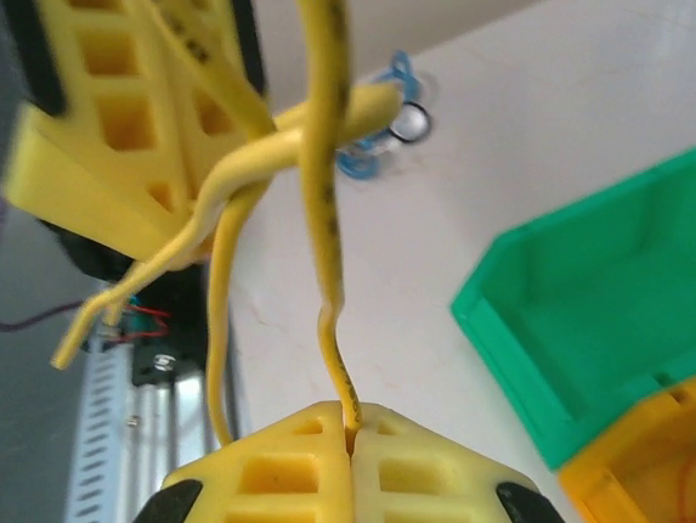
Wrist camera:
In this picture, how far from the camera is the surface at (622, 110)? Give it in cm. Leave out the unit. 44.4
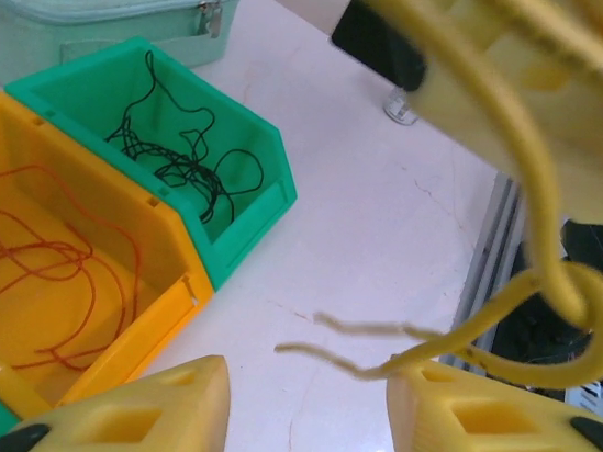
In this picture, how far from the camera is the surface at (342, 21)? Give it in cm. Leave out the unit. 10.8
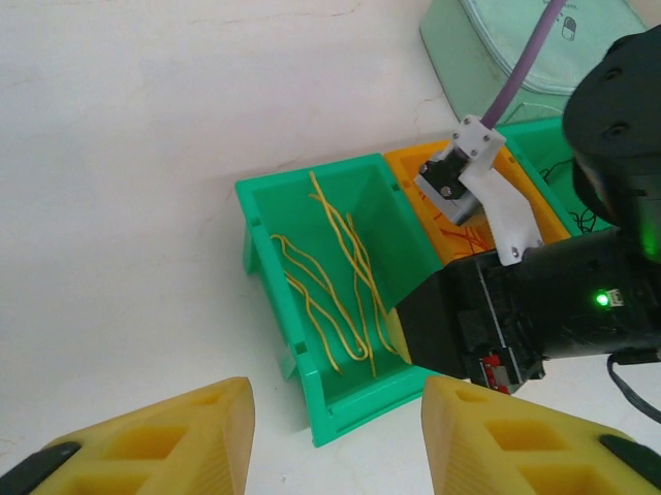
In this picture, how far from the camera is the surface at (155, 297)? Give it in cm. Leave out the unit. 31.0
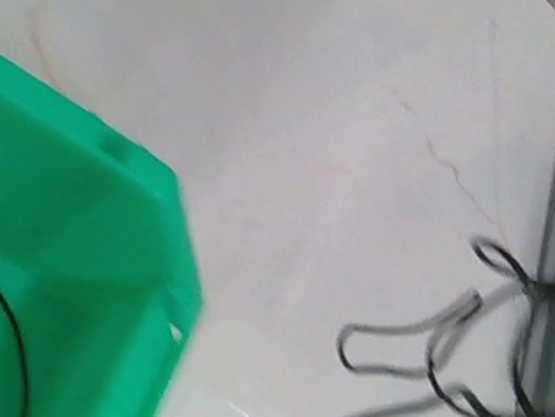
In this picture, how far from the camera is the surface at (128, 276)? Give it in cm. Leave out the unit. 19.4
